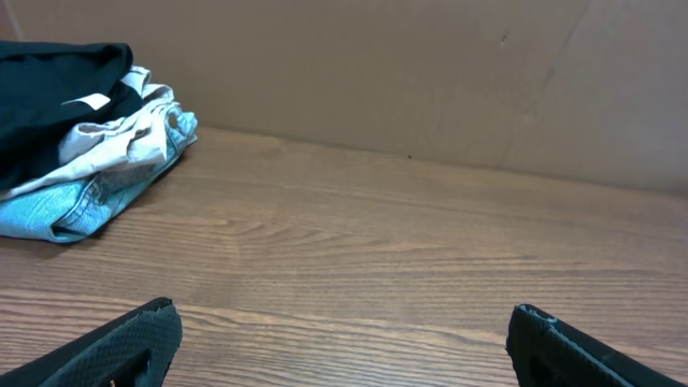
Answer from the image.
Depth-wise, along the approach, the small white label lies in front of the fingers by 0.285 m.
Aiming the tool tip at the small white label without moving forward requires 0.251 m to the left and 0.003 m up.
